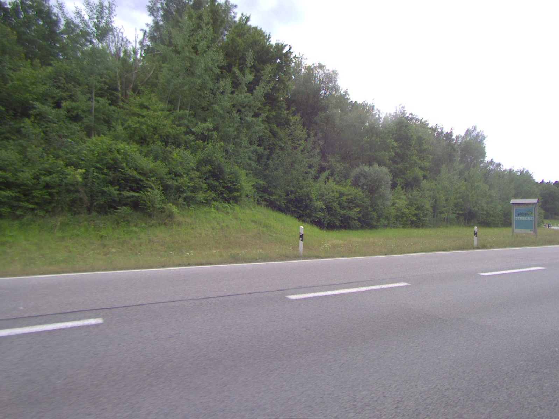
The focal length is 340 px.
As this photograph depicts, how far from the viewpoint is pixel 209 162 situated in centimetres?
1884

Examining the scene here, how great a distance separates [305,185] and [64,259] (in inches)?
721

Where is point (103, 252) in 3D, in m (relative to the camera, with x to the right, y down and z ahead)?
(-5.87, 1.39, 11.76)

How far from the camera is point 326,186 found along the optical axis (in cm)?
3016

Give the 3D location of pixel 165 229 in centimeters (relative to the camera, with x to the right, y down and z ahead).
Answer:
(-457, 80, 1406)

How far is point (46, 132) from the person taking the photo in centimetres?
1713

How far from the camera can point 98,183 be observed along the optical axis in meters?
13.9

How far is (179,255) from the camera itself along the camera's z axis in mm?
12074

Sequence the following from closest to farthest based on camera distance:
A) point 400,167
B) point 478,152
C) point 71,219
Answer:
1. point 71,219
2. point 400,167
3. point 478,152

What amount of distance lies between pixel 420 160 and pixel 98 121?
130 ft

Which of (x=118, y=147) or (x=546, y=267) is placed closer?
(x=546, y=267)

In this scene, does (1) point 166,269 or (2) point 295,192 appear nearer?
(1) point 166,269

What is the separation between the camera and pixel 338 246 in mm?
15886

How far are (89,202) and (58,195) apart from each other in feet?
3.43

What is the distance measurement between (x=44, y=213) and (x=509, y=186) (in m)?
68.9

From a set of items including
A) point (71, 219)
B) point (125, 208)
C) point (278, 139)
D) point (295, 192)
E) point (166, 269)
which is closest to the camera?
point (166, 269)

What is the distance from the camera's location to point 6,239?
37.0ft

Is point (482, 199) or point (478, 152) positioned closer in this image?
point (482, 199)

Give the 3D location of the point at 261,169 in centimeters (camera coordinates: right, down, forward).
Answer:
(-139, -295, 2632)

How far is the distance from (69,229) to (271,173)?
52.3 ft

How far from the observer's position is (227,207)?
1765 cm

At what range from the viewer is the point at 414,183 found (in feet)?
143

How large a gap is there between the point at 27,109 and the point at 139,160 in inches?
197
